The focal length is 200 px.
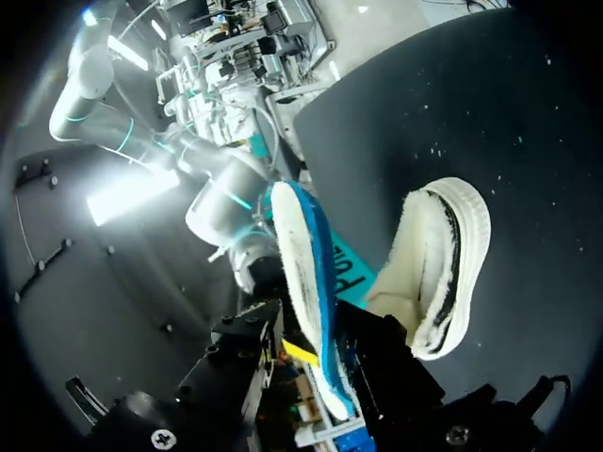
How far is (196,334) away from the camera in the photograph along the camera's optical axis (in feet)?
9.022

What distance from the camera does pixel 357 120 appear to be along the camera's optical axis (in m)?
0.245

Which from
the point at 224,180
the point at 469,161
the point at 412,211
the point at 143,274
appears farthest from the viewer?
the point at 143,274

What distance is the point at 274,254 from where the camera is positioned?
0.310 metres

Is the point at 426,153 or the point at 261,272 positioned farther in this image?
the point at 261,272

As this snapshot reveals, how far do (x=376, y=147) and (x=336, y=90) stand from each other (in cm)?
11.7

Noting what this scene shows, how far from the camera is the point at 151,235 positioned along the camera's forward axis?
2.549m

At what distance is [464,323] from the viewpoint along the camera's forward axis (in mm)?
156

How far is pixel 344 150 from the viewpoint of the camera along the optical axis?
0.336 metres

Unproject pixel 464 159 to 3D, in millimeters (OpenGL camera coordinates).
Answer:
(126, 58, -115)

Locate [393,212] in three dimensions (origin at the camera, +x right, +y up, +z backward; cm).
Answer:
(12.5, 2.8, -27.0)

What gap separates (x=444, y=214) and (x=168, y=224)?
13.255 ft

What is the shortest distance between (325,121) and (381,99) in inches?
7.64

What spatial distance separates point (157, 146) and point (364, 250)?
59.6 centimetres

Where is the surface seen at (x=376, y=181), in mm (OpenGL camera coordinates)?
(103, 75, -280)

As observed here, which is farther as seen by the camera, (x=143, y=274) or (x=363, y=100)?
(x=143, y=274)

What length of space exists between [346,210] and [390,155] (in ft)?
0.861

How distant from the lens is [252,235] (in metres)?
0.359

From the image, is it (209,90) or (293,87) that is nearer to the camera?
(209,90)

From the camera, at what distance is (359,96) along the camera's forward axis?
0.208 meters

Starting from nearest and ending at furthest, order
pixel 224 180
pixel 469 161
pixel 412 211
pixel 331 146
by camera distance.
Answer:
pixel 469 161
pixel 412 211
pixel 224 180
pixel 331 146

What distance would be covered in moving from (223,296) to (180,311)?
3.924ft

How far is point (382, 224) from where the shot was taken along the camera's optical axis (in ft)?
1.048
